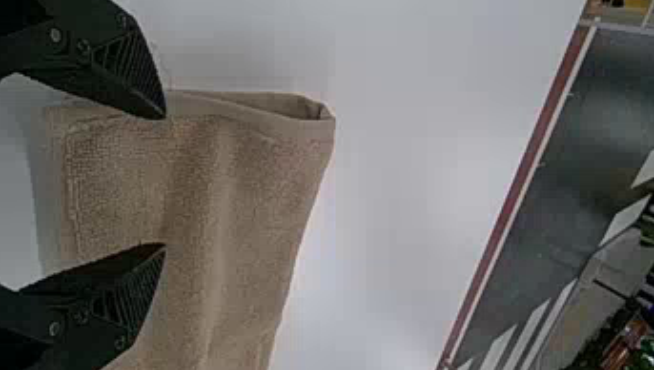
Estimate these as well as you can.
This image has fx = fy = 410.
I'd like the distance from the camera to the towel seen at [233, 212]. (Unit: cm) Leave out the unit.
29.2
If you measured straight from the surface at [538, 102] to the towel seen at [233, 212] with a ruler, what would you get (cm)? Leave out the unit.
42.5
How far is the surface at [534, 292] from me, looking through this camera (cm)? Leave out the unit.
469.8
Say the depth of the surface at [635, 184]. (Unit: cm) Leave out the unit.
571.1
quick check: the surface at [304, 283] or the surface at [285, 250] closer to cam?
surface at [285, 250]
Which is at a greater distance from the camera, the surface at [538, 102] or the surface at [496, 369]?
surface at [496, 369]
